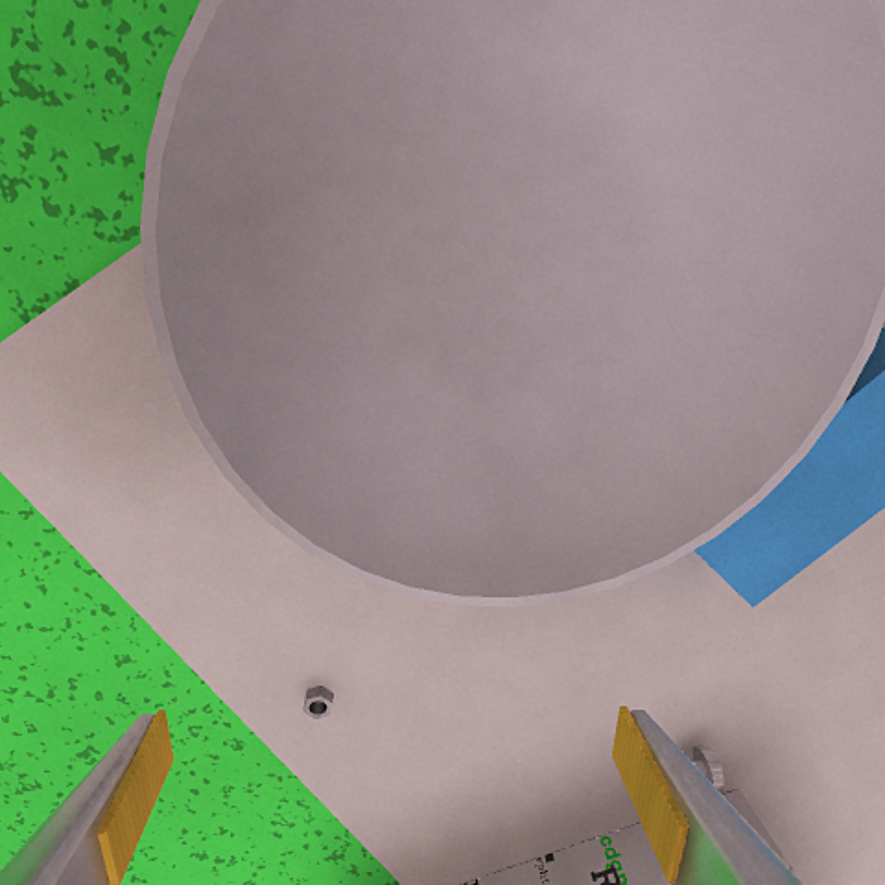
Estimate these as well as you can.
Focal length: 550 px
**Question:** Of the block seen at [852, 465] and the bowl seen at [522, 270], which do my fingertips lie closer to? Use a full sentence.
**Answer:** Comparing the block seen at [852, 465] with the bowl, the fingertips are nearer to the bowl.

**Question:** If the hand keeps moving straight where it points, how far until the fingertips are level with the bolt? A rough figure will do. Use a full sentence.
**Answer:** Looking down the gripper's axis, the fingertips are behind the bolt by 64mm.

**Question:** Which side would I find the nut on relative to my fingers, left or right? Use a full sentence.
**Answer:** In this image, the nut sits on the gripper's left.

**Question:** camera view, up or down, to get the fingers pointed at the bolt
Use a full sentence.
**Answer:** To point right at the bolt, the image-frame shift for the gripper is down.

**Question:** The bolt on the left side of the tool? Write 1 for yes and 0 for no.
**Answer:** 0

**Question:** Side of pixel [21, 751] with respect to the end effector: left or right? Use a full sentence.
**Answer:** To grasp pixel [21, 751], the jaws have to slide left.

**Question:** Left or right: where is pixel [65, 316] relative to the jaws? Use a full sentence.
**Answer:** Pixel [65, 316] lies to the gripper's left.

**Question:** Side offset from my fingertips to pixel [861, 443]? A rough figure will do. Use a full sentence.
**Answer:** In the left-right direction, pixel [861, 443] is displaced from the claw by 126mm to the right.

